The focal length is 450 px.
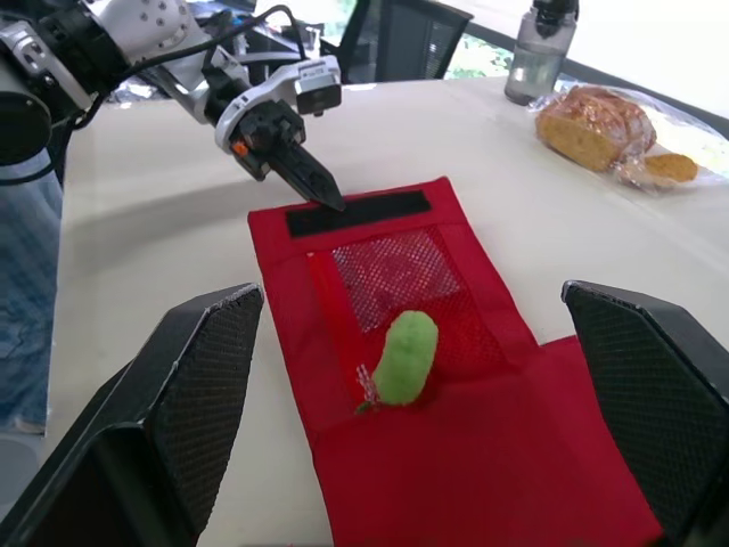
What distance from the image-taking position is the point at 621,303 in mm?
80

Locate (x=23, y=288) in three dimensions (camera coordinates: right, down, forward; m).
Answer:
(-0.633, 0.036, 0.802)

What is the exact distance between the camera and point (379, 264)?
33.6 cm

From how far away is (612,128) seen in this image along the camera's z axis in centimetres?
52.4

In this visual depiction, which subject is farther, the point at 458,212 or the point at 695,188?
the point at 695,188

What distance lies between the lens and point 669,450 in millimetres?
67

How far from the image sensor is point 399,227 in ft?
1.18

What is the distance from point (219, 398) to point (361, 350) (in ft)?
0.73

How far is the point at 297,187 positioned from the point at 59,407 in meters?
0.23

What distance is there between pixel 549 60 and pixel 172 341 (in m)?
0.74

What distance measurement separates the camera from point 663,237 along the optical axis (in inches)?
17.70

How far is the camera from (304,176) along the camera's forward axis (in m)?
0.36

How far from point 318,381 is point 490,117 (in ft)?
1.75

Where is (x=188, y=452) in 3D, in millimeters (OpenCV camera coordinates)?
(-26, 27, 64)

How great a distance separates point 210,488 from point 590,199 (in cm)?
52.2

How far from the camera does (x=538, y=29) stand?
2.158 ft

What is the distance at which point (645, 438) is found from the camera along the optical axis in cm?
7.3

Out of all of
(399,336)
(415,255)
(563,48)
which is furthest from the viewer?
(563,48)

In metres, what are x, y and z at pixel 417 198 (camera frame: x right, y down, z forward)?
(0.042, -0.061, 0.380)

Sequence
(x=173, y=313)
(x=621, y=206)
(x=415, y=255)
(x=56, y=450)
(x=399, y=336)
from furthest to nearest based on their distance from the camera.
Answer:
(x=621, y=206)
(x=415, y=255)
(x=399, y=336)
(x=173, y=313)
(x=56, y=450)

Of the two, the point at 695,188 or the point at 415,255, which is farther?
the point at 695,188

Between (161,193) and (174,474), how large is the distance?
16.97 inches

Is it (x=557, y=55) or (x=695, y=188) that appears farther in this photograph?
(x=557, y=55)
